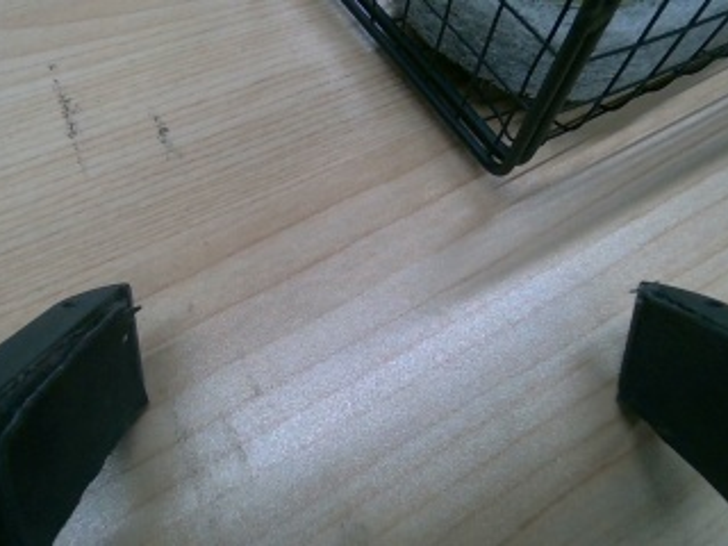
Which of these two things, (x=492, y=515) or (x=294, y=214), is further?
(x=294, y=214)

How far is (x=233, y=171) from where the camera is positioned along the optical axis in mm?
118

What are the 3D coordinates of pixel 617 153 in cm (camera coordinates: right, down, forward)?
(6.3, -3.0, 12.7)

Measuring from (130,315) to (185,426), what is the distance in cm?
2.7

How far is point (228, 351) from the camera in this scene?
98 mm

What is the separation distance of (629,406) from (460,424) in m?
0.033

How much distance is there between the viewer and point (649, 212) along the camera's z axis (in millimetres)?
120

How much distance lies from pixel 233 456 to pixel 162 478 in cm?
1.3

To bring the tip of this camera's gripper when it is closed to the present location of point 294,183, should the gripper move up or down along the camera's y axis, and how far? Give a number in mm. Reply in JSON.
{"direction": "up", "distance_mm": 29}

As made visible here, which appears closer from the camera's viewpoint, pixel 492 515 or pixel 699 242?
pixel 492 515

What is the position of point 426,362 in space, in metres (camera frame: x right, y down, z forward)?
(0.012, 0.018, 0.100)

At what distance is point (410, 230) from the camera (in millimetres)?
114

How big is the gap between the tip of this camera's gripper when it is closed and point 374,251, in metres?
0.013

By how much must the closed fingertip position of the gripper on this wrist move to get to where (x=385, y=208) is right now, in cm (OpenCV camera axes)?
(0.4, -2.3, 0.2)

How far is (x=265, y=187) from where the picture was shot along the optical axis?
4.60 inches

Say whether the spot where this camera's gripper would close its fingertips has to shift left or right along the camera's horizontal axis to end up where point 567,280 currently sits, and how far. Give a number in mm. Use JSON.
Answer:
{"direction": "right", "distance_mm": 43}

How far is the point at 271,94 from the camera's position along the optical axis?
13.0cm

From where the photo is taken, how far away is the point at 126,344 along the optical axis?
0.076 m

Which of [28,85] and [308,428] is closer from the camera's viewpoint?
[308,428]

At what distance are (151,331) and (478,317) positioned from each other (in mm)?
68

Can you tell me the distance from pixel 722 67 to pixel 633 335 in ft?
0.340

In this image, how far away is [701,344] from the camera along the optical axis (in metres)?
0.075

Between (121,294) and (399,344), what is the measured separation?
5.3cm

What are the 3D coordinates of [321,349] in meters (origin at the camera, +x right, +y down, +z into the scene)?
(-0.009, 0.015, 0.100)

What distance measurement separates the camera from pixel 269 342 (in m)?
0.100
